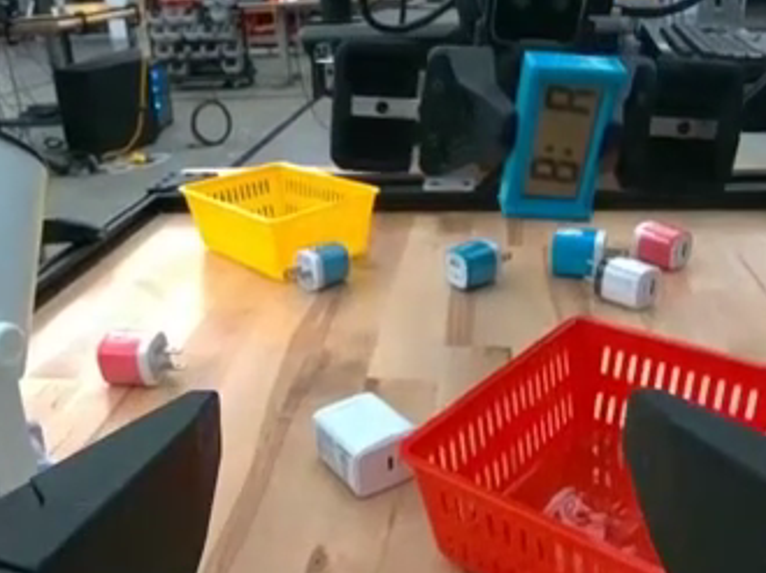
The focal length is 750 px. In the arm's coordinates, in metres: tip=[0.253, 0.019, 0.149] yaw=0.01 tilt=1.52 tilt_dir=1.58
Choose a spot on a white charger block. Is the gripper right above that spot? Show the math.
White charger block: at (360, 425)
Going straight down, the gripper lands: below the picture
Offset right in the picture ≈ -0.019 m
Offset up in the picture ≈ 0.216 m
Picture right, in the arm's axes = (cos(yaw), sin(yaw)) = (cos(0.01), sin(0.01)) = (1.000, 0.010)
Picture up, in the arm's axes = (-sin(yaw), cos(yaw)) = (-0.010, 1.000)
Move = offset right × picture right + offset up × picture up = -0.019 × (1.000, 0.010) + 0.216 × (-0.010, 1.000) = (-0.021, 0.216) m
Goal = tip + move = (0.253, 0.019) + (-0.021, 0.216) = (0.232, 0.235) m
Length of the move = √((-0.021)² + 0.216²) = 0.217 m
Lined up (within 0.02 m)? 0.217 ≥ 0.02, so no
